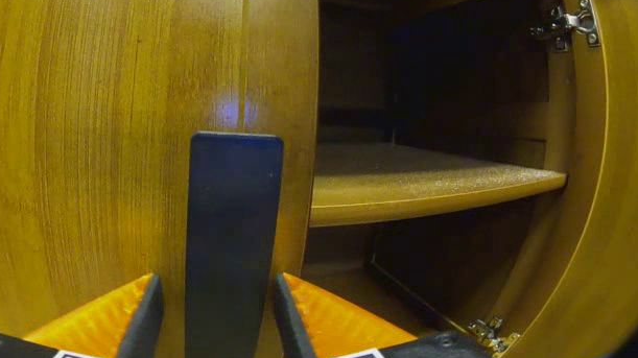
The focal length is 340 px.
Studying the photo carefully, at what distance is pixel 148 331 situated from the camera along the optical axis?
10.3 centimetres

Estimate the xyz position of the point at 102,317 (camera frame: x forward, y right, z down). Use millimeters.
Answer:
(90, -68, 60)

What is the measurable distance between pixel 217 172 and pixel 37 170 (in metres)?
0.086

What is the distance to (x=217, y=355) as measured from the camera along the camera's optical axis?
0.412 ft

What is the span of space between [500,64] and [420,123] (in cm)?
18.3

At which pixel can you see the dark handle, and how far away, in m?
(232, 256), 0.114 m

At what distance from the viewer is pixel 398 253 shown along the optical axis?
570 millimetres

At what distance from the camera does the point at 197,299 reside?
0.115 meters

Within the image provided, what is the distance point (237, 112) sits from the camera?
132 millimetres

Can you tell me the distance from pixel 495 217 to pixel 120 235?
38.1cm

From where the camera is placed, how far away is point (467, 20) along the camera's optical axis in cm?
35.7

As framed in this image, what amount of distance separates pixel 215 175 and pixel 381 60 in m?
0.499

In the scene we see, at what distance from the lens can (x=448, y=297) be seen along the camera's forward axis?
0.434m

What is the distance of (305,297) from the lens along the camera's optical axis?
0.398 feet

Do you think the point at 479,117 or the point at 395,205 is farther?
the point at 479,117

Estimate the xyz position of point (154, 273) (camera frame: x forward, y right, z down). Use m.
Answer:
(0.137, -0.072, 0.054)

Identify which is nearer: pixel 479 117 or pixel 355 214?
pixel 355 214

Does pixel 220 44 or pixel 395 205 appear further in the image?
pixel 395 205
